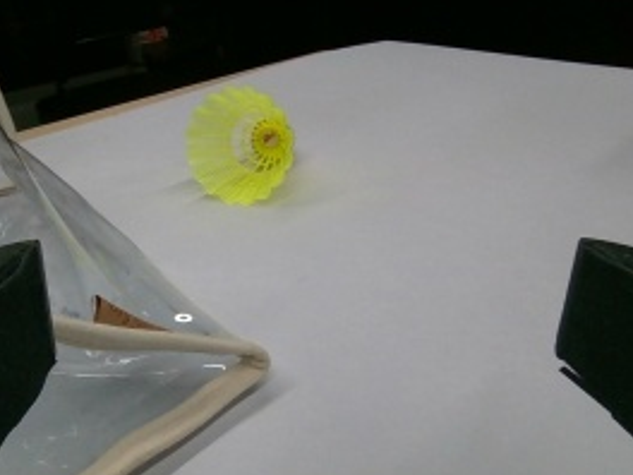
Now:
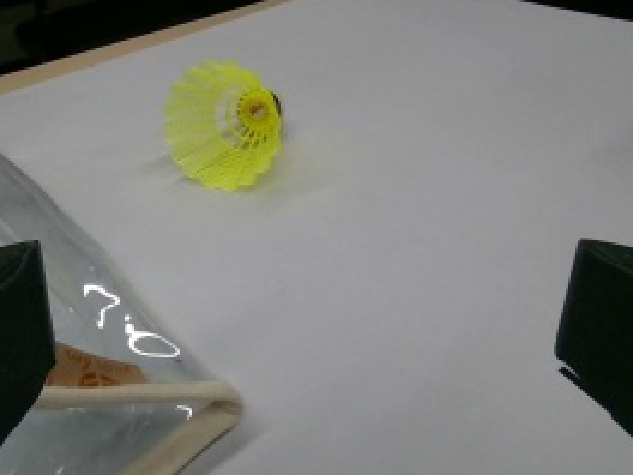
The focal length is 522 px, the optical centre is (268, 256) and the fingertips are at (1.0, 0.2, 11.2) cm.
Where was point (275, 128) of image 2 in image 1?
[287, 151]
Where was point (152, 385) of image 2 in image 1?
[187, 333]
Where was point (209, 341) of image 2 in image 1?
[236, 321]
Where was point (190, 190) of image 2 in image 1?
[210, 206]
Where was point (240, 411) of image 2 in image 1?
[267, 368]
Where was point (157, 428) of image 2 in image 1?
[190, 383]
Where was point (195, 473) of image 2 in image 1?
[226, 424]
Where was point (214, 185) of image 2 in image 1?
[232, 201]
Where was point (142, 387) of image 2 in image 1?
[179, 334]
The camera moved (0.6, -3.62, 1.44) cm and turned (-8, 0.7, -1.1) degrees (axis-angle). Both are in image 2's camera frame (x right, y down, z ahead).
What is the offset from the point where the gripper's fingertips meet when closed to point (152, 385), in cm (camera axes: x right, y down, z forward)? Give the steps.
In image 1: (187, 333)
Lens distortion: small
Without the rotation = (187, 333) rotated by (8, -0.7, 1.1) degrees = (181, 258)
Parallax in y = 258 - 385 = -127 px
Pixels from centre = 258 - 256 = 2 px
Depth = (focal length * move down - pixels from centre * move ahead) / parallax = (522 * (-3.62) - 2 * 1.44) / (-127) = (-1889.64 - 2.88) / (-127) = -1892.52 / (-127) = 14.9 cm
Right of the camera = (x - centre x) * depth / focal length = (152 - 268) * 14.9 / 522 = -3.3 cm
Down from the camera = (y - centre y) * depth / focal length = (385 - 256) * 14.9 / 522 = 3.7 cm
Offset = (right, down, depth) - fingertips = (-3.3, 3.7, 14.9) - (1.0, 0.2, 11.2) = (-4.3, 3.5, 3.7) cm
Between the fingers? no
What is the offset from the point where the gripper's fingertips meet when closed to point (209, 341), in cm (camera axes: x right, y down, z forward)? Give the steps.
In image 1: (236, 321)
Lens distortion: small
Without the rotation = (236, 321) rotated by (8, -0.7, 1.1) degrees = (229, 247)
Parallax in y = 247 - 341 = -94 px
Pixels from centre = 247 - 256 = -9 px
Depth = (focal length * move down - pixels from centre * move ahead) / parallax = (522 * (-3.62) - (-9) * 1.44) / (-94) = (-1889.64 - (-12.96)) / (-94) = -1876.68 / (-94) = 20.0 cm
Right of the camera = (x - centre x) * depth / focal length = (209 - 268) * 20.0 / 522 = -2.3 cm
Down from the camera = (y - centre y) * depth / focal length = (341 - 256) * 20.0 / 522 = 3.3 cm
Offset = (right, down, depth) - fingertips = (-2.3, 3.3, 20.0) - (1.0, 0.2, 11.2) = (-3.3, 3.1, 8.8) cm
Between the fingers? no
